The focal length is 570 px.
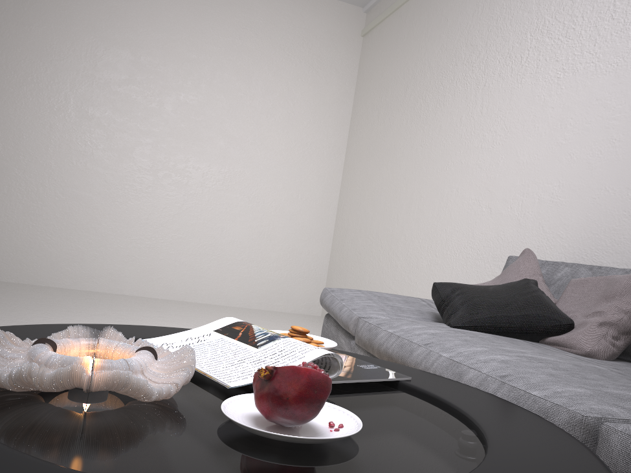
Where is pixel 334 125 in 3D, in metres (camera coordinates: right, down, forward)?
(0.19, -1.13, 5.85)

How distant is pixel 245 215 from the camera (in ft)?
18.3

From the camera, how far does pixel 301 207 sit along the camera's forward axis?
18.9 feet

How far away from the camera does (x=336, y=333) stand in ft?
7.26

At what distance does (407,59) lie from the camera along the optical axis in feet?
15.7

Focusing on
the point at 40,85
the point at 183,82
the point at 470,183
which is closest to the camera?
the point at 470,183

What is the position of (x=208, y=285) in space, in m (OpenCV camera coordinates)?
(-1.01, 0.46, 5.50)

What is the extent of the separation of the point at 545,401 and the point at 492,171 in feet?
8.02

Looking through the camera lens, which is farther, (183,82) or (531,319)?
(183,82)

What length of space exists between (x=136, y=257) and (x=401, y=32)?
3112 mm

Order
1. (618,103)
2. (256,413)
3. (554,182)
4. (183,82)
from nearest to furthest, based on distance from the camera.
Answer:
(256,413) < (618,103) < (554,182) < (183,82)

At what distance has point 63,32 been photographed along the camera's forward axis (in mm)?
5071

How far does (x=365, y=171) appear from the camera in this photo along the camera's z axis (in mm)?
5282

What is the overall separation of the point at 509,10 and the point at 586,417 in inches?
120

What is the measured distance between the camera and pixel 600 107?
8.60 ft

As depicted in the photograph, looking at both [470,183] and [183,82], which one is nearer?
[470,183]

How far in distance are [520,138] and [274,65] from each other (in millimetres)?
3139

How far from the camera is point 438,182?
3.97m

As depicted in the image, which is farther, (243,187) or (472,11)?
(243,187)

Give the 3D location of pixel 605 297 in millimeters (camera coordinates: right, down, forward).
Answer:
(951, 200, 1850)

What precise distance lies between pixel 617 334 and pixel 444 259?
201 centimetres

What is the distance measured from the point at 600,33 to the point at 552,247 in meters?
1.05

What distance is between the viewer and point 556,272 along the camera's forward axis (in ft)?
7.53
